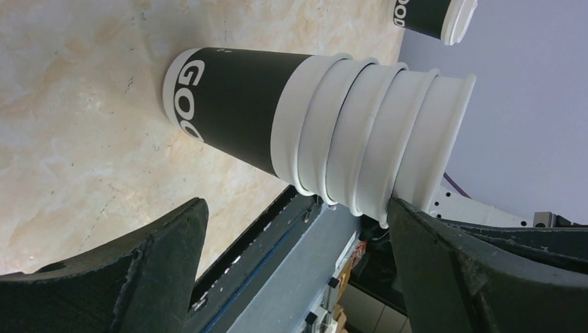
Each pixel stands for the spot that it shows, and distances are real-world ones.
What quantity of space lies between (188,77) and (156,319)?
0.485 feet

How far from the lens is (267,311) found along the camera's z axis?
0.574 m

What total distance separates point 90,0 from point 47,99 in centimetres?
5.5

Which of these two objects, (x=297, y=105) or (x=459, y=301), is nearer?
(x=459, y=301)

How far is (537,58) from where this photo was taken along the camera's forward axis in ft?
1.999

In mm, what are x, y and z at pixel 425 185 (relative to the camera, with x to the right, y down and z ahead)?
(55, 8, 134)

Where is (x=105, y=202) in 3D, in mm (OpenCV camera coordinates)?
(-125, 24, 216)

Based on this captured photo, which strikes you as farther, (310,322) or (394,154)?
(310,322)

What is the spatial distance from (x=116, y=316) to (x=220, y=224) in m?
0.277

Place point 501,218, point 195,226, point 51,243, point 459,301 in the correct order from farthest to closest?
point 501,218 > point 51,243 > point 195,226 > point 459,301

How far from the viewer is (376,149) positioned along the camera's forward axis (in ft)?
0.468

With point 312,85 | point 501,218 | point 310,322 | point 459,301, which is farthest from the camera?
point 310,322

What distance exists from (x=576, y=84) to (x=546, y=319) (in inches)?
29.56

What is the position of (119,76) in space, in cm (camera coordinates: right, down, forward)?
(-10.2, -5.3, 18.9)

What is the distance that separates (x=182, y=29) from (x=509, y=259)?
21.7 cm

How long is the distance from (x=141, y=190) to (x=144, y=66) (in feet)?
0.293

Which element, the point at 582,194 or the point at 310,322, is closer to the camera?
the point at 582,194

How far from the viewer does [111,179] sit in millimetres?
213

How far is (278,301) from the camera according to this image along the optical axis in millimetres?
602

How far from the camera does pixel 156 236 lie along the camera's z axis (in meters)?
0.097

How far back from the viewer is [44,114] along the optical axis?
6.46 inches

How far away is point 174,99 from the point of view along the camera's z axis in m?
0.210

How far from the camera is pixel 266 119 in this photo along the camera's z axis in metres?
0.168
